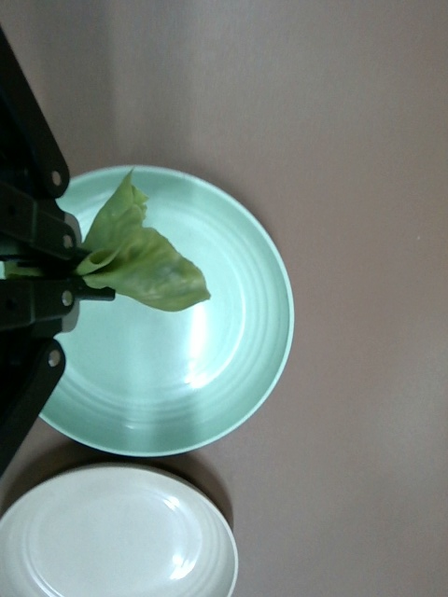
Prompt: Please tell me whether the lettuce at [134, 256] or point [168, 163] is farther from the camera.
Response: point [168, 163]

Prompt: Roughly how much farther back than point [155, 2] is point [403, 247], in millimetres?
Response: 48 millimetres

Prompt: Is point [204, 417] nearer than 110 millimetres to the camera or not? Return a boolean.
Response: false

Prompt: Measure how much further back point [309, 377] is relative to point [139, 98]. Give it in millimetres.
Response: 57 millimetres

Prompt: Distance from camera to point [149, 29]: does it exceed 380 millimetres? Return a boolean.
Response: false

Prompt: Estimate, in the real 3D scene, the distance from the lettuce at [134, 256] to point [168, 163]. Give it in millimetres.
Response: 119 millimetres

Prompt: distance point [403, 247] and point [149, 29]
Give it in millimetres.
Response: 221 millimetres

